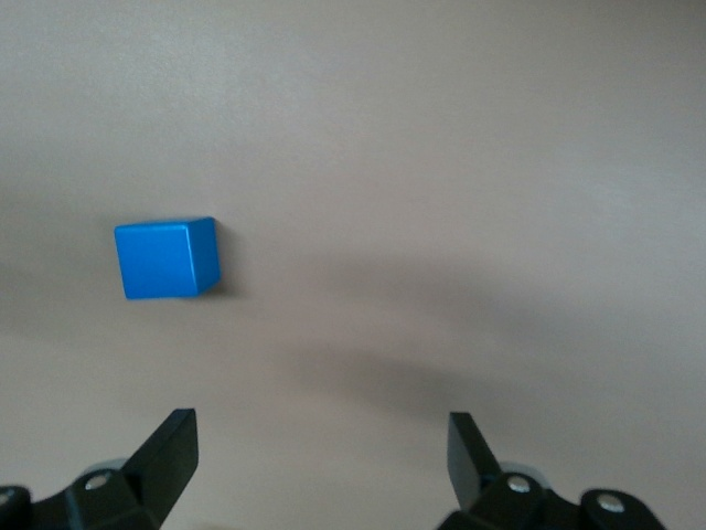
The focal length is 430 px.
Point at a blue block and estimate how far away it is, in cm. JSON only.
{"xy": [168, 258], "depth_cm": 26.9}
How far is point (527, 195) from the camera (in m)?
0.313
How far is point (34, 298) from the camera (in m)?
0.330
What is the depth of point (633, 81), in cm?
29.7
